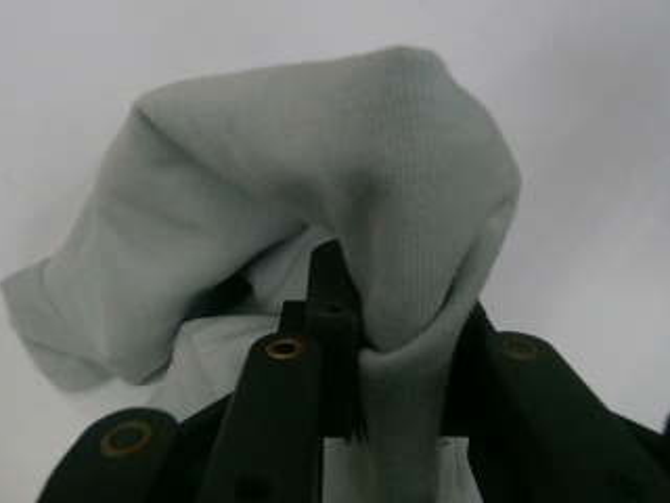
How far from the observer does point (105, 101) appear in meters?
0.240

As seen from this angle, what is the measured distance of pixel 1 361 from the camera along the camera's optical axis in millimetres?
225

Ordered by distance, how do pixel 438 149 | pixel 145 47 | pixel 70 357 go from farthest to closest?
1. pixel 145 47
2. pixel 70 357
3. pixel 438 149

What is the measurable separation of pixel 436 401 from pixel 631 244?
0.770 ft

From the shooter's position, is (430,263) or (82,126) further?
(82,126)

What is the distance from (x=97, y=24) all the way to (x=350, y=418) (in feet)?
0.849

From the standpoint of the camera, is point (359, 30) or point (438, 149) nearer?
point (438, 149)

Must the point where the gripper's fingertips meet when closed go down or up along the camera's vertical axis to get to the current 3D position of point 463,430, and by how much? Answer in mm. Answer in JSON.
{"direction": "down", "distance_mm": 24}

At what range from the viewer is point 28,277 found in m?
0.219

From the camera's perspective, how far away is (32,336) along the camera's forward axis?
22.1cm

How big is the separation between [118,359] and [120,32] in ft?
0.572

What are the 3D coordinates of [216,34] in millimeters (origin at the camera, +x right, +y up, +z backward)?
(-65, 119, -248)

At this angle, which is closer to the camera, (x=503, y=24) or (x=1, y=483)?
(x=1, y=483)

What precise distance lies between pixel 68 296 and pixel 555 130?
26.4 cm

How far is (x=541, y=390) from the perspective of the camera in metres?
0.062

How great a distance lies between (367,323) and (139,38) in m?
0.237

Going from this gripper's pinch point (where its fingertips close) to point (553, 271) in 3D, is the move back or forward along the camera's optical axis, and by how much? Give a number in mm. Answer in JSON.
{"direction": "forward", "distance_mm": 138}

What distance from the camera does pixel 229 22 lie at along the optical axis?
0.249 metres

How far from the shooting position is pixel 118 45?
24.3 cm

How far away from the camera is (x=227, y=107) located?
8.5 centimetres

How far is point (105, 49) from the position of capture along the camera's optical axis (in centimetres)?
24.2

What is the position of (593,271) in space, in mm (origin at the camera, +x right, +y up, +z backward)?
(143, -11, -254)

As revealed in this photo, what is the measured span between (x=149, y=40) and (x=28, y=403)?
0.200 metres

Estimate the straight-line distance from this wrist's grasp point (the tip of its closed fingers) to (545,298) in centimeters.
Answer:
17.5

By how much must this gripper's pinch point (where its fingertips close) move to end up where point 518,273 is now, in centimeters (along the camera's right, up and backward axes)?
(9.3, -0.5, -13.7)

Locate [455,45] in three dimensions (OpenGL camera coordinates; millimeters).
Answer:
(68, 117, -259)

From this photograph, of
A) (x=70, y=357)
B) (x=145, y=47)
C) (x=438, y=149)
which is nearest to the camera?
(x=438, y=149)
